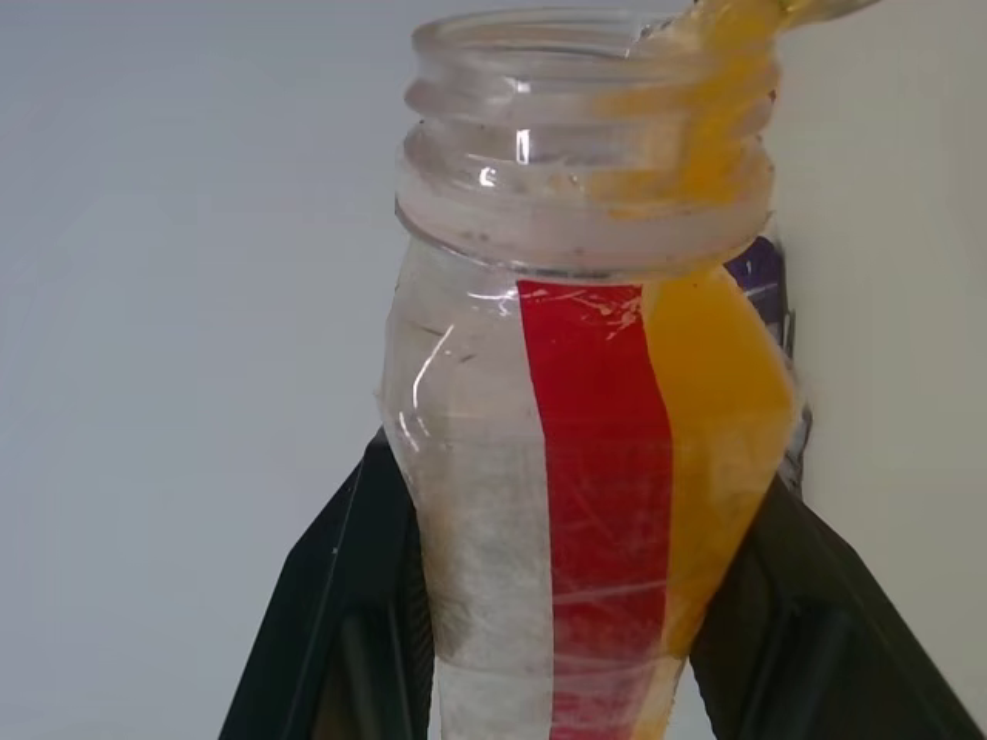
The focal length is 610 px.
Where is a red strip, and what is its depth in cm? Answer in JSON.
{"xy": [611, 654], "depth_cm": 6.9}
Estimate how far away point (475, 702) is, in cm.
7.7
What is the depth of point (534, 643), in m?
0.069
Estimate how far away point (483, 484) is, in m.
0.063
